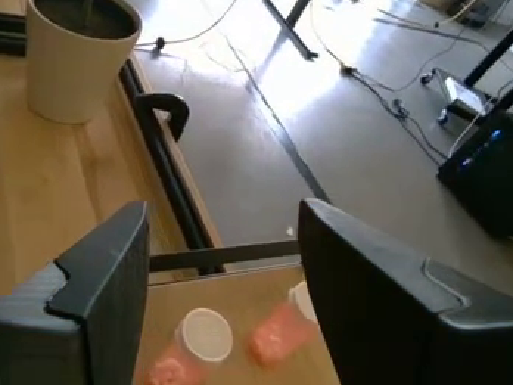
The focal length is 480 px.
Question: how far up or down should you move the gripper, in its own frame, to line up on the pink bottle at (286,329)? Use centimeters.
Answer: down 14.8 centimeters

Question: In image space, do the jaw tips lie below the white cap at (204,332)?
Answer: nope

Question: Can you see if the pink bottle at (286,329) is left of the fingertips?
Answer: nope

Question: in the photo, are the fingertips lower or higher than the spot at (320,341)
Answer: higher

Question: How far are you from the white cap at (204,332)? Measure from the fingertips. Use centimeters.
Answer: 14.1 centimeters

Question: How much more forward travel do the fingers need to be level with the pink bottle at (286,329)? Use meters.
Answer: 0.125 meters

